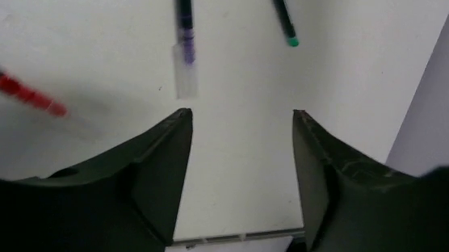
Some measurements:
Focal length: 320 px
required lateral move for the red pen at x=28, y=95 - Left.
